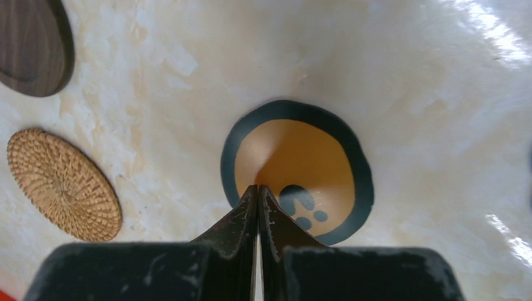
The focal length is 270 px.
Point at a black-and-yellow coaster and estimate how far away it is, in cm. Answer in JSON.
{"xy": [292, 150], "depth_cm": 13.6}
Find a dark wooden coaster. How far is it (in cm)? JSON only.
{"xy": [36, 34], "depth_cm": 14.8}
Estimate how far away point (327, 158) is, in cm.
13.2
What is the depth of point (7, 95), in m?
0.190
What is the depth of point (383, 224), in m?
0.139
